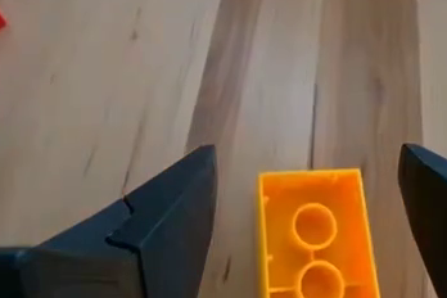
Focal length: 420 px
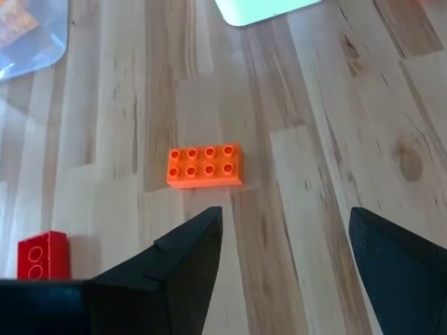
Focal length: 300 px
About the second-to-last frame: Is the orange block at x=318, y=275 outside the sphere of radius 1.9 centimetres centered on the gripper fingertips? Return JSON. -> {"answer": true}
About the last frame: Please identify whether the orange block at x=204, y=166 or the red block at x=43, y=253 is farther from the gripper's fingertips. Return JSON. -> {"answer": "red block"}
